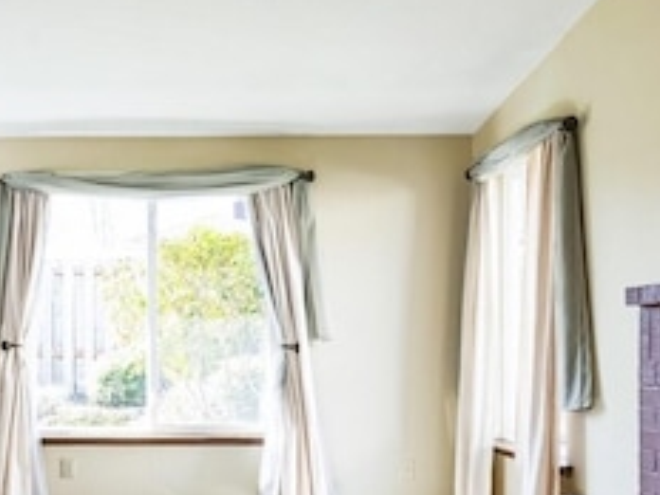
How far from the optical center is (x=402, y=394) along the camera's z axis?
16.2 feet

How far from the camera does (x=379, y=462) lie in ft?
15.9

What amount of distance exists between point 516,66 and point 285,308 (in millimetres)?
1654

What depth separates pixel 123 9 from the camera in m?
3.29

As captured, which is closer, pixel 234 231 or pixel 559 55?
pixel 559 55

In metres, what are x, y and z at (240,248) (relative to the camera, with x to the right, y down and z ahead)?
(-0.55, 0.02, 4.92)

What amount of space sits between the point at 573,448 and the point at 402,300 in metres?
1.50

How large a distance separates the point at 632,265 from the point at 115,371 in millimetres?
2755

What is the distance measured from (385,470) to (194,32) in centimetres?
269

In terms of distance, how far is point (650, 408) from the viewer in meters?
3.04

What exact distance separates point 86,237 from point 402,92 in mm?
1912

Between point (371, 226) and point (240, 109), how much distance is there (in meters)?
1.06

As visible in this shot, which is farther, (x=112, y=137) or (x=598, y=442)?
(x=112, y=137)

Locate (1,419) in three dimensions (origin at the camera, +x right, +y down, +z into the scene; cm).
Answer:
(-183, 96, 431)

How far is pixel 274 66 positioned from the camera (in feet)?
13.1

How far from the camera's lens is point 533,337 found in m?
3.90

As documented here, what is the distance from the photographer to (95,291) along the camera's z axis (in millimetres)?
4725

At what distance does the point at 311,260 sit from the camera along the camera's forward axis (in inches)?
190

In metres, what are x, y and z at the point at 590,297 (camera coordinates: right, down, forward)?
(1.00, 0.22, 3.66)

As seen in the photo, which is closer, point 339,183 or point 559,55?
point 559,55

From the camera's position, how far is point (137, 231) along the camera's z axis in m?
4.82
